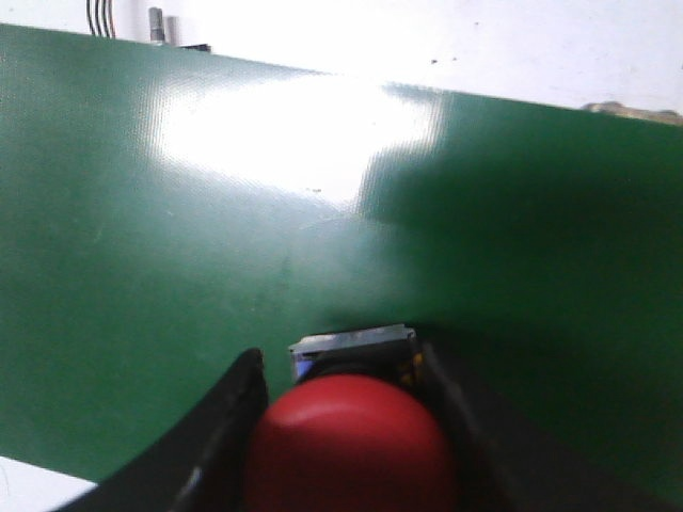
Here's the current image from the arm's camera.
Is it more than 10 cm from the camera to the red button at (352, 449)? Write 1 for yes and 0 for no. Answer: 0
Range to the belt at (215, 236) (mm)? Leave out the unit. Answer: 169
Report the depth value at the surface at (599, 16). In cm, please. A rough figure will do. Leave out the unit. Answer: 21
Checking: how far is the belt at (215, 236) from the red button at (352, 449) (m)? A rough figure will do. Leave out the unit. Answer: 0.10
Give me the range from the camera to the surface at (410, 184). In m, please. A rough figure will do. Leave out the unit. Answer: 0.16
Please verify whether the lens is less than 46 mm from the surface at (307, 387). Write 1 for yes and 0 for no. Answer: 0
